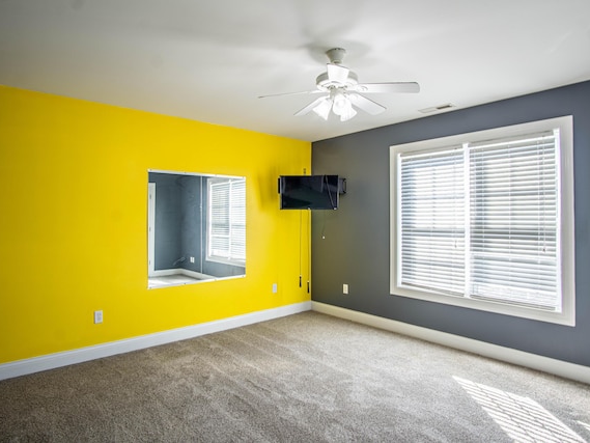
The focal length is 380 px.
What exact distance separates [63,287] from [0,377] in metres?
0.83

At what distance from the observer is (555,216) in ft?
11.0

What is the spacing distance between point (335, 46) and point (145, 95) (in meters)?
1.95

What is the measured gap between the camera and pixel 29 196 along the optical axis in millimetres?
3331

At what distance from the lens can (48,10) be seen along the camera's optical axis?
2095 mm

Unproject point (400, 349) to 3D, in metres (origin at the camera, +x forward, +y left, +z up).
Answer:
(3.98, -1.11, -1.34)

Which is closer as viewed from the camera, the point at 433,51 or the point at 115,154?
the point at 433,51

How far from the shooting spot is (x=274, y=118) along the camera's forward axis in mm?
4343

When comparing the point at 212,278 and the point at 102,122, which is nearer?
the point at 102,122

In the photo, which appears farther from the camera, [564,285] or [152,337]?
[152,337]

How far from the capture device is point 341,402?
2832 mm

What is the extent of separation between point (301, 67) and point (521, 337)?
10.3 ft

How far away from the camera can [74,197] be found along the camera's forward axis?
357 cm

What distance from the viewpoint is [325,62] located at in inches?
110

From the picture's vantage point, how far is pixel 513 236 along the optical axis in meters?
3.62

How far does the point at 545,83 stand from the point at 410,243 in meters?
2.06

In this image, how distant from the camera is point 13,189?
326 centimetres

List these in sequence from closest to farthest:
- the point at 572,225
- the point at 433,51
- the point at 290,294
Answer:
the point at 433,51, the point at 572,225, the point at 290,294

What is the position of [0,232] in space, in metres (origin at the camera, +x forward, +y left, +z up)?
(3.19, 2.50, -0.10)

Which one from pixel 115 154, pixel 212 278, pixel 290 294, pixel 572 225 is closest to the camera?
pixel 572 225

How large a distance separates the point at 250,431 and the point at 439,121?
11.7 feet

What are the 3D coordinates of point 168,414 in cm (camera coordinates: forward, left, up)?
(264, 89, -135)

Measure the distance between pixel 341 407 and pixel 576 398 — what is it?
1.82 meters
